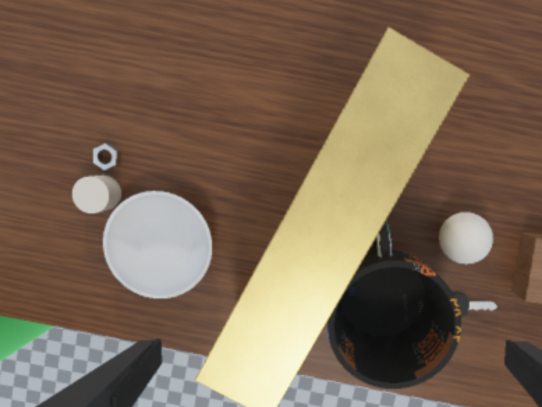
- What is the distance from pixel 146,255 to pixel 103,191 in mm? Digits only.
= 66
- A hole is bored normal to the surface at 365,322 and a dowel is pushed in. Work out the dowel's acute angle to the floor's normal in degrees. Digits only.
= 1
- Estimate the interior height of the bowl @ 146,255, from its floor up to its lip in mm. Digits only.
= 20
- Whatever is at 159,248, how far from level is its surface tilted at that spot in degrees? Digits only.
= 0
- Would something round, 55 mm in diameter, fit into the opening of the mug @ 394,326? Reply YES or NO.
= YES
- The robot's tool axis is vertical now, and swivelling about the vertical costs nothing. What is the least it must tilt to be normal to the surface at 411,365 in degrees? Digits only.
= 88
